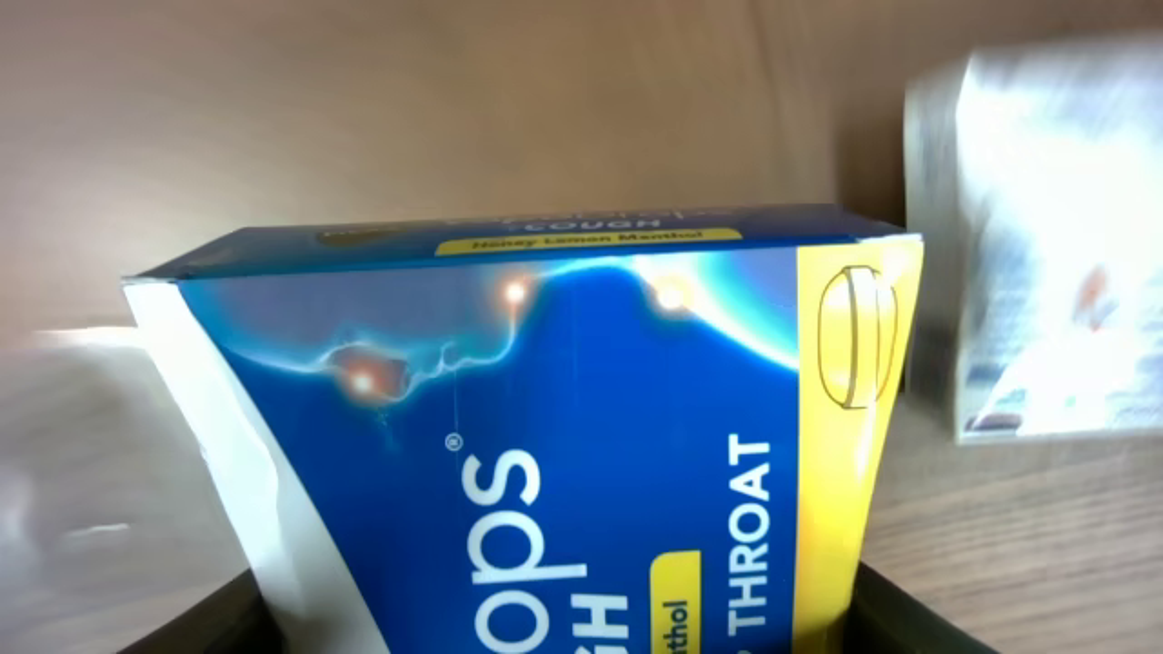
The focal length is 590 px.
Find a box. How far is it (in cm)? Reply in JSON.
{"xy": [538, 415], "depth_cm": 6.1}
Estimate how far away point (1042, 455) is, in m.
0.219
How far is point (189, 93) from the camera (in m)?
0.228
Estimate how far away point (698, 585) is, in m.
0.066
